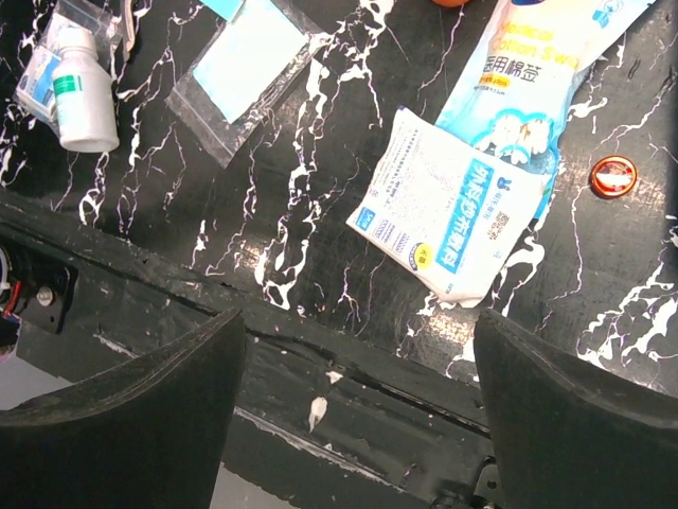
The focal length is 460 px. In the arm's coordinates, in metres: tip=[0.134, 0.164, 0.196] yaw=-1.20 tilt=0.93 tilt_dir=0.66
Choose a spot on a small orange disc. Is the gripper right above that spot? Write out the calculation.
Small orange disc: at (614, 172)
Going straight down, the gripper lands at: (444, 288)
Offset right in the picture ≈ 0.102 m
Offset up in the picture ≈ 0.073 m
Picture right, in the arm's axes = (cos(yaw), sin(yaw)) = (cos(-1.20), sin(-1.20)) = (0.362, -0.932)
Picture up, in the arm's axes = (-sin(yaw), cos(yaw)) = (0.932, 0.362)
Move = offset right × picture right + offset up × picture up = 0.102 × (0.362, -0.932) + 0.073 × (0.932, 0.362) = (0.105, -0.069) m
New position = tip + move = (0.134, 0.164) + (0.105, -0.069) = (0.239, 0.095) m
Distance to move = √(0.105² + (-0.069)²) = 0.126 m
Lined up (within 0.02 m)? 0.126 ≥ 0.02, so no
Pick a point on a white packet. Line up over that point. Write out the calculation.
White packet: at (448, 206)
Going straight down, the gripper lands at: (444, 288)
Offset right in the picture ≈ 0.002 m
Offset up in the picture ≈ 0.053 m
Picture right, in the arm's axes = (cos(yaw), sin(yaw)) = (cos(-1.20), sin(-1.20)) = (0.362, -0.932)
Picture up, in the arm's axes = (-sin(yaw), cos(yaw)) = (0.932, 0.362)
Move = offset right × picture right + offset up × picture up = 0.002 × (0.362, -0.932) + 0.053 × (0.932, 0.362) = (0.050, 0.017) m
New position = tip + move = (0.134, 0.164) + (0.050, 0.017) = (0.184, 0.181) m
Distance to move = √(0.050² + 0.017²) = 0.053 m
Lined up before moving (within 0.02 m)? 0.053 ≥ 0.02, so no
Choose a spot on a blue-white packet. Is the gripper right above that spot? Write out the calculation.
Blue-white packet: at (546, 39)
Going straight down, the gripper lands at: (444, 288)
Offset right in the picture ≈ 0.062 m
Offset up in the picture ≈ 0.153 m
Picture right, in the arm's axes = (cos(yaw), sin(yaw)) = (cos(-1.20), sin(-1.20)) = (0.362, -0.932)
Picture up, in the arm's axes = (-sin(yaw), cos(yaw)) = (0.932, 0.362)
Move = offset right × picture right + offset up × picture up = 0.062 × (0.362, -0.932) + 0.153 × (0.932, 0.362) = (0.165, -0.002) m
New position = tip + move = (0.134, 0.164) + (0.165, -0.002) = (0.299, 0.162) m
Distance to move = √(0.165² + (-0.002)²) = 0.165 m
Lined up (within 0.02 m)? 0.165 ≥ 0.02, so no
